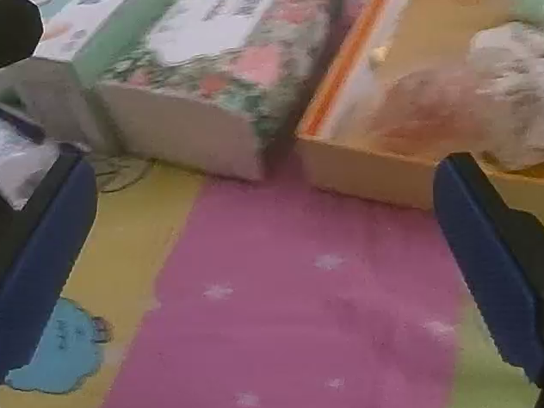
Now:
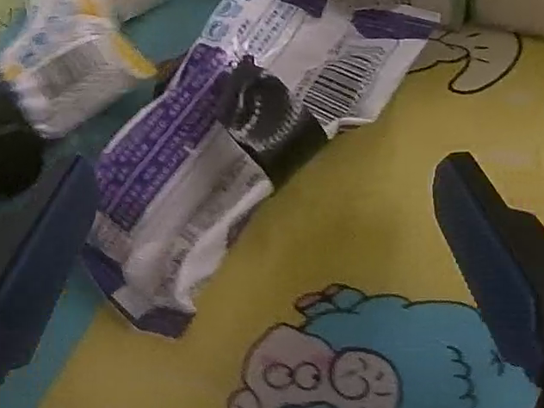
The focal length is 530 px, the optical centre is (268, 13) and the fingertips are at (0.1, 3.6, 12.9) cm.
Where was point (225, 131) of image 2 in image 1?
out of view
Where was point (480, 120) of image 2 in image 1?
[109, 209]
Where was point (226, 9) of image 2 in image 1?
out of view
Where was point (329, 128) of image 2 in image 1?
[16, 205]
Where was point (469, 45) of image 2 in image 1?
[120, 165]
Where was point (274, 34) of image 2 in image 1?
[7, 151]
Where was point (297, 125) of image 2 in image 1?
out of view
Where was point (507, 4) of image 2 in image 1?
[134, 141]
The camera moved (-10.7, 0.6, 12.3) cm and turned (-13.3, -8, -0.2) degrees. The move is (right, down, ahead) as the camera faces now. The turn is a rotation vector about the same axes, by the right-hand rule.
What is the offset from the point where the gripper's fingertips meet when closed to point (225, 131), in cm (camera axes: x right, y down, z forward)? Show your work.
In image 1: out of view, so can't triangulate
Estimated depth ~ 13.4 cm
Right of the camera = (x - centre x) * depth / focal length = (225 - 268) * 13.4 / 530 = -1.1 cm
Down from the camera = (y - centre y) * depth / focal length = (131 - 13) * 13.4 / 530 = 3.0 cm
Offset = (right, down, depth) - fingertips = (-1.1, 3.0, 13.4) - (0.1, 3.6, 12.9) = (-1.2, -0.6, 0.5) cm
Between the fingers? maybe
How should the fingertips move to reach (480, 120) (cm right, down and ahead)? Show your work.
In image 1: (109, 209)
Lens distortion: too large to triangulate
Estimated depth ~ 14.5 cm
Right of the camera ~ 6.3 cm
Down from the camera ~ 3.2 cm
Offset = (right, down, depth) - fingertips = (6.3, 3.2, 14.5) - (0.1, 3.6, 12.9) = (6.2, -0.4, 1.6) cm
Between the fingers? no
